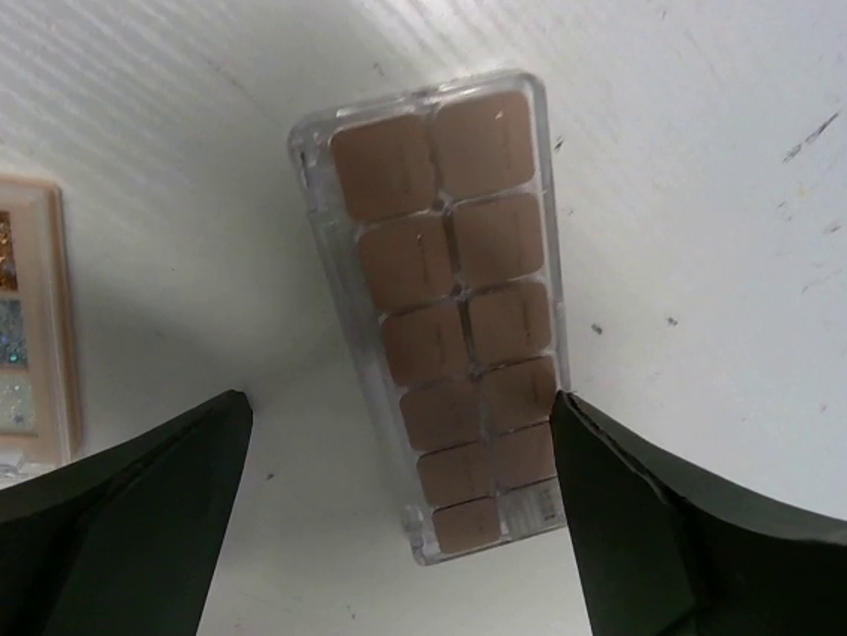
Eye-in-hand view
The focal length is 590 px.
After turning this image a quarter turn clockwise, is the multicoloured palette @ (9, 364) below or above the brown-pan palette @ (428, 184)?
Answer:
Above
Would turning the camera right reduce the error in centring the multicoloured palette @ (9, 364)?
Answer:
No
